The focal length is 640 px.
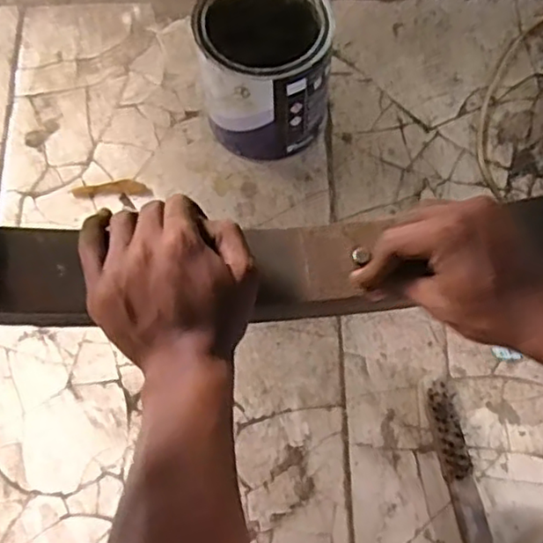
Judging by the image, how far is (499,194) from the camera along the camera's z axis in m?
0.776

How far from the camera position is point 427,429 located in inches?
26.26

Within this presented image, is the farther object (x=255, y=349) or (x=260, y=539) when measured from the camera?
(x=255, y=349)

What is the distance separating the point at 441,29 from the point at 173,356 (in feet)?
2.083

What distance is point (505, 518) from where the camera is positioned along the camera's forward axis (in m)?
0.622

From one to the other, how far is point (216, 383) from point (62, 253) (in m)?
0.143

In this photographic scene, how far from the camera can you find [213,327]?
1.356ft

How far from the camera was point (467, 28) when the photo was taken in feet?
2.775

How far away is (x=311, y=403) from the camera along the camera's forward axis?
27.00 inches

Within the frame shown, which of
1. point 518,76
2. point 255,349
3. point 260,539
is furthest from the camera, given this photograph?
point 518,76

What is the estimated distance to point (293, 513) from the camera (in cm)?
64.0

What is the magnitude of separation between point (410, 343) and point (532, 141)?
305mm

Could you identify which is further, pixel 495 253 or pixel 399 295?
pixel 399 295

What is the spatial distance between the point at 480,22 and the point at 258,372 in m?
0.537

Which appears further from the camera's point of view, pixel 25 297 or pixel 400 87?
pixel 400 87

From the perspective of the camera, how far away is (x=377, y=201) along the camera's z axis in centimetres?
77.2

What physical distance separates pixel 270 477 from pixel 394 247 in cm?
34.1

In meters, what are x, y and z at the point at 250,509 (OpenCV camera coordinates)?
(-0.022, 0.244, 0.645)

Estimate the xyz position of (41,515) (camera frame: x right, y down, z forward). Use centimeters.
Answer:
(-23.2, 24.6, 64.5)

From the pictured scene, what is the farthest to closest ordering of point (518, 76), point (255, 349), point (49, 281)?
point (518, 76), point (255, 349), point (49, 281)

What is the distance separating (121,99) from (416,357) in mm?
476

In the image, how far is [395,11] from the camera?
86.1 centimetres

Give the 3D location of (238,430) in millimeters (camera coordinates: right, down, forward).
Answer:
(-35, 170, 679)
